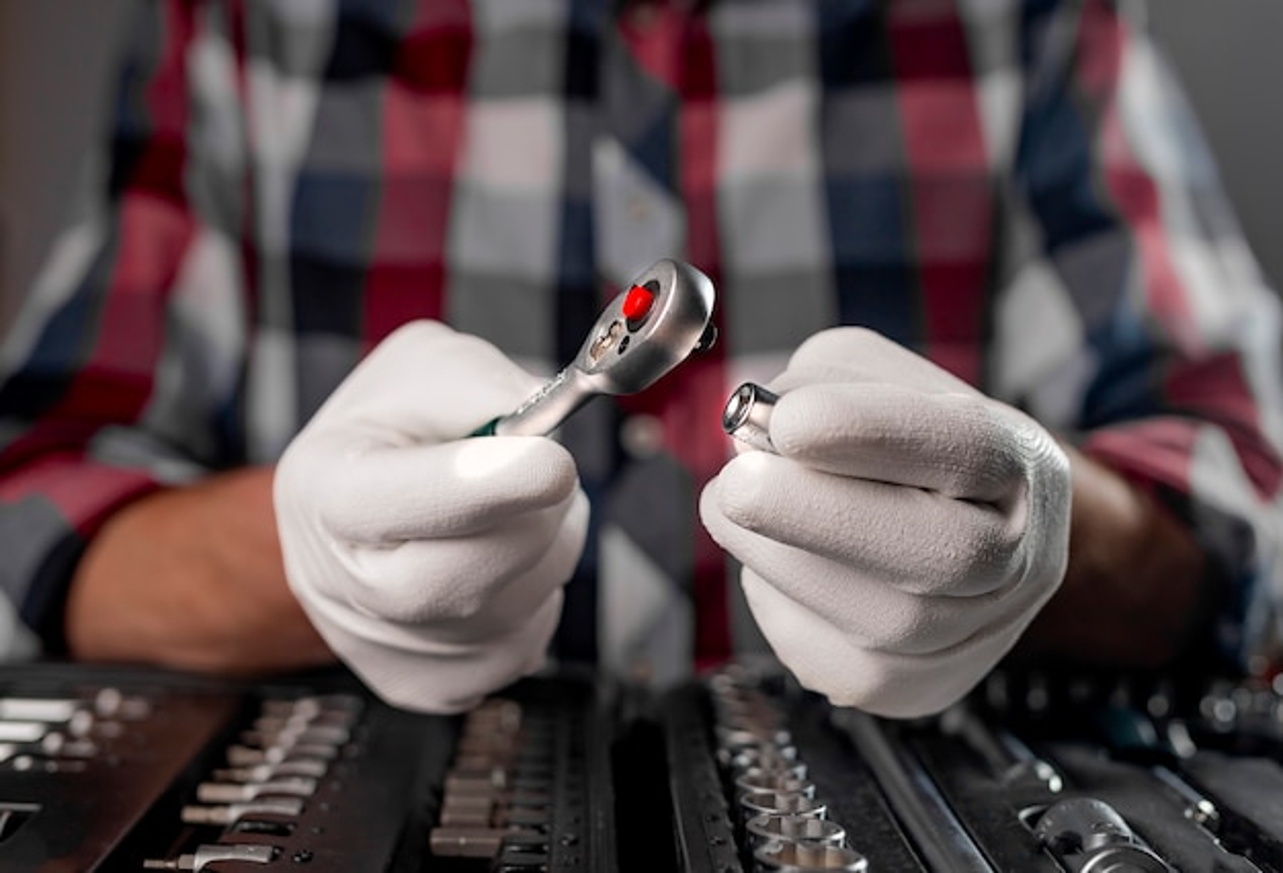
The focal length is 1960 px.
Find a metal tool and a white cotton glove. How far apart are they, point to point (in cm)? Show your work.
Metal tool: at (624, 347), depth: about 47.0 cm
White cotton glove: at (890, 525), depth: about 49.8 cm
Gap in the image plane: about 8.1 cm
Depth gap = 49.8 - 47.0 = 2.8 cm
Total distance = sqrt(gap in the image plane^2 + depth gap^2) = sqrt(8.1^2 + 2.8^2) = 8.6 cm
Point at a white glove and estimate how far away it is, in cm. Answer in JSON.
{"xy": [431, 523], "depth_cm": 53.4}
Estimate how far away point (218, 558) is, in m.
0.74
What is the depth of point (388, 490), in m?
0.54
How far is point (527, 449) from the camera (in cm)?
51.2
